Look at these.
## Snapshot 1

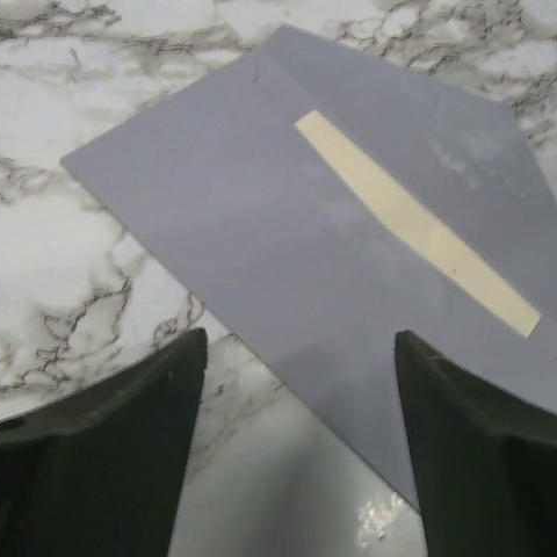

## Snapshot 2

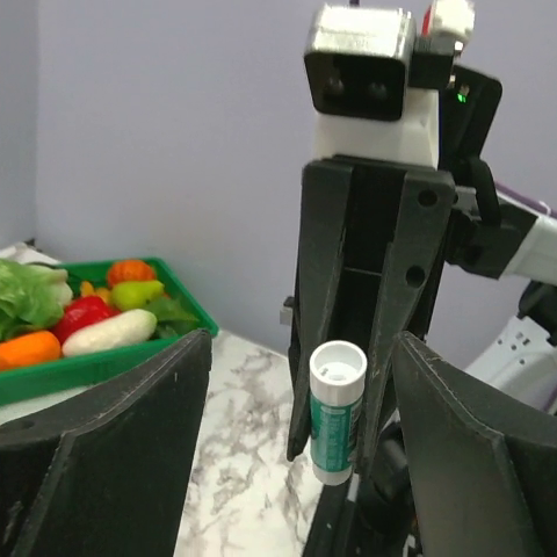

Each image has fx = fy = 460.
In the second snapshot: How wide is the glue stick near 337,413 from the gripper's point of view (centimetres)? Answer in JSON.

{"value_cm": 1.7}

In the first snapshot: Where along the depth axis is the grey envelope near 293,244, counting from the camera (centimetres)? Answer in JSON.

{"value_cm": 19.0}

